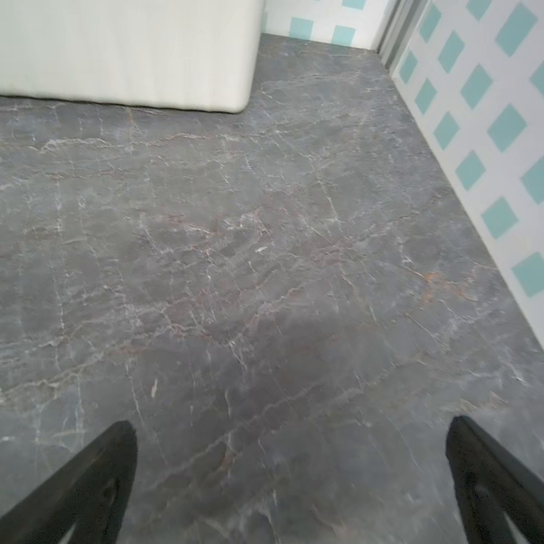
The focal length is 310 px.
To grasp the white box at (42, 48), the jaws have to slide left.
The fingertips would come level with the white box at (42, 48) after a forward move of 170 millimetres.
